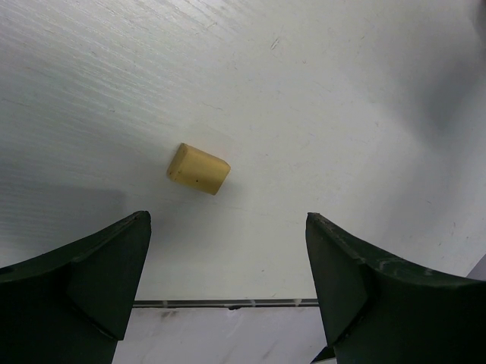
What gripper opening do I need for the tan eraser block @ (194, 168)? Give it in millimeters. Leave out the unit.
22
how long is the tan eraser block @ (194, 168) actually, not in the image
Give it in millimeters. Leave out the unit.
34
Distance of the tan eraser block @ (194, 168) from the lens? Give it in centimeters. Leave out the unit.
17.5
